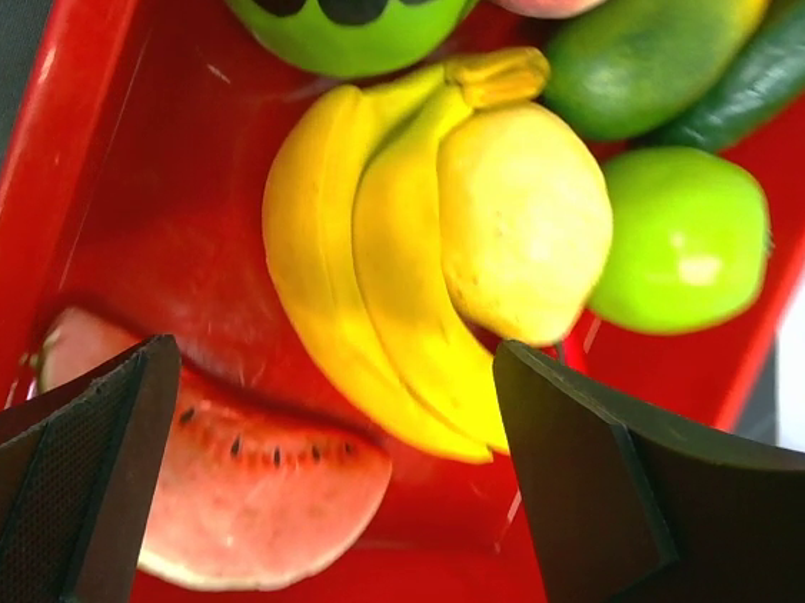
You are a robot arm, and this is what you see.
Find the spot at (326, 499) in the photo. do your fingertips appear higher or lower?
The fingertips are higher in the photo.
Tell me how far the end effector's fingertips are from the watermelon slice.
Distance from the fingertips to the watermelon slice: 8.6 centimeters.
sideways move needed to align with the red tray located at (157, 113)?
The lateral offset of the red tray from the gripper fingertips is 5.9 centimeters left.
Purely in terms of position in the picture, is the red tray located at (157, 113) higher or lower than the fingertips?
The red tray located at (157, 113) is higher in the picture.
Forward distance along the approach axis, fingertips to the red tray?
The axial distance from the jaws to the red tray is 8.2 centimeters.
